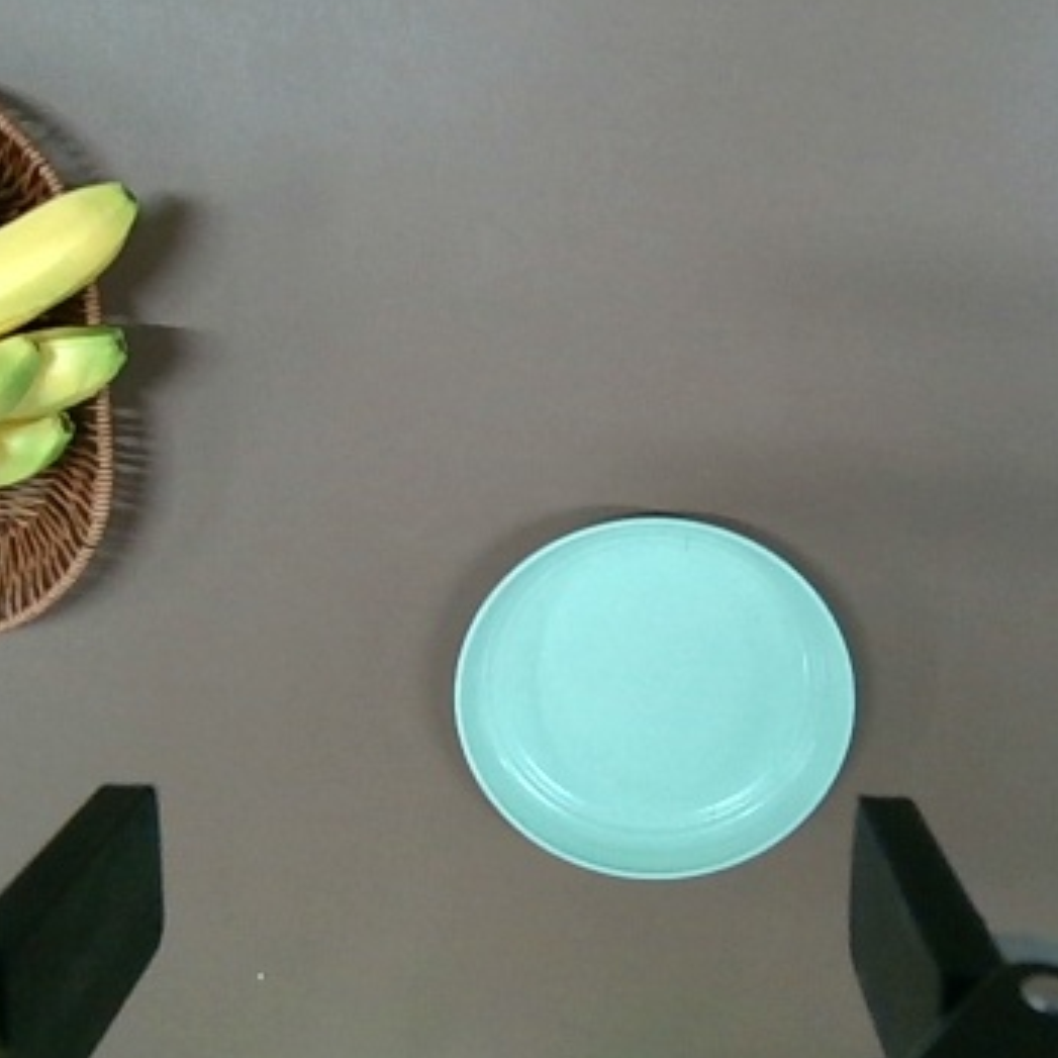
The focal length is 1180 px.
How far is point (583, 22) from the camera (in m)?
0.532
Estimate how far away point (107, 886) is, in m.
0.133
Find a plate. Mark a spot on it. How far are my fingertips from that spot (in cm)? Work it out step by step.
Where the fingertips would meet: pixel (508, 863), depth ≈ 16.4 cm
Plate: pixel (650, 698), depth ≈ 60.7 cm
Forward = object depth − fingertip depth = 60.7 − 16.4 = 44.3 cm
Right of the fingertips ≈ 4.5 cm
Down from the fingertips ≈ 8.2 cm
Distance = √(forward² + right² + down²) = √(44.3² + 4.5² + 8.2²) = 45.3 cm
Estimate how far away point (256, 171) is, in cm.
55.4
